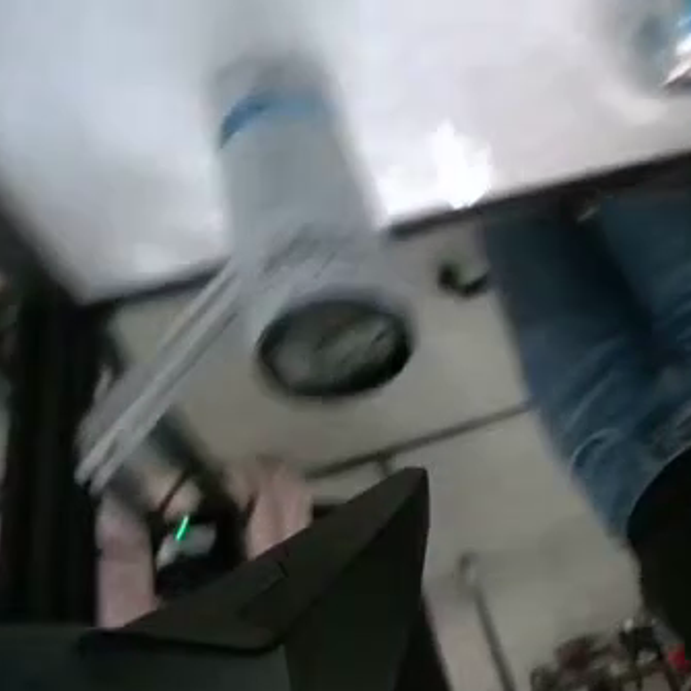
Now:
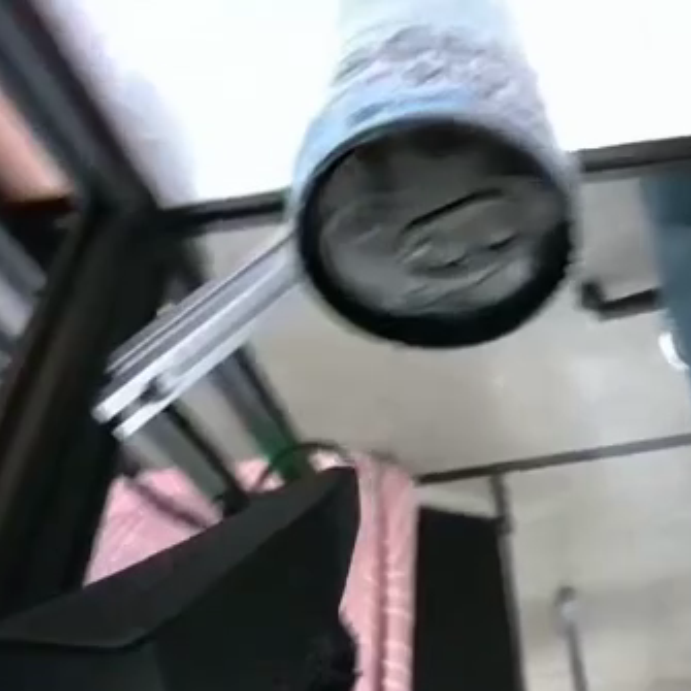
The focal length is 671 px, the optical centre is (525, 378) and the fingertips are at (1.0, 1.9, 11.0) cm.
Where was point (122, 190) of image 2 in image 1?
[49, 296]
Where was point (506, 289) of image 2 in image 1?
[382, 357]
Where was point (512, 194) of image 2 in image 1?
[373, 319]
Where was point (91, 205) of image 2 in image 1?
[25, 312]
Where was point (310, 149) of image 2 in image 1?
[261, 319]
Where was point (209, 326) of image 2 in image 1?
[148, 395]
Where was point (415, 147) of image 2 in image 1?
[318, 308]
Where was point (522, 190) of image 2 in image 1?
[380, 314]
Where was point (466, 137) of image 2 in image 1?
[343, 303]
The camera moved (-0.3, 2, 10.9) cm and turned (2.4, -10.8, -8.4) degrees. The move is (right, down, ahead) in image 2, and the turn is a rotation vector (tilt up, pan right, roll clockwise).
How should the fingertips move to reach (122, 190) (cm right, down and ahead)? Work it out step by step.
Same point in image 1: (49, 296)
Lens distortion: small
Without the rotation = (49, 296) rotated by (-2.4, 10.8, 8.4) degrees = (233, 279)
Parallax in x = 233 - 122 = 111 px
Pixels from centre = 233 - 525 = -292 px
Depth = (focal length * move right - pixels from centre * move ahead) / parallax = (671 * (-0.3) - (-292) * 10.9) / 111 = (-201.3 - (-3182.8)) / 111 = 2981.5 / 111 = 26.9 cm
Right of the camera ~ -16.4 cm
Down from the camera ~ -7.6 cm
From the fingertips = (right, down, depth) - fingertips = (-16.4, -7.6, 26.9) - (1.0, 1.9, 11.0) = (-17.4, -9.5, 15.9) cm
Between the fingers? no
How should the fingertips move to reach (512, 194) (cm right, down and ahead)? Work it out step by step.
Same point in image 1: (373, 319)
Lens distortion: small
Without the rotation = (373, 319) rotated by (-2.4, 10.8, 8.4) degrees = (510, 336)
Parallax in y = 336 - 194 = 142 px
Pixels from centre = 336 - 378 = -42 px
Depth = (focal length * move down - pixels from centre * move ahead) / parallax = (671 * 2 - (-42) * 10.9) / 142 = (1342 - (-457.8)) / 142 = 1799.8 / 142 = 12.7 cm
Right of the camera = (x - centre x) * depth / focal length = (512 - 525) * 12.7 / 671 = -0.2 cm
Down from the camera = (y - centre y) * depth / focal length = (194 - 378) * 12.7 / 671 = -3.5 cm
From the fingertips = (right, down, depth) - fingertips = (-0.2, -3.5, 12.7) - (1.0, 1.9, 11.0) = (-1.2, -5.4, 1.7) cm
Between the fingers? no
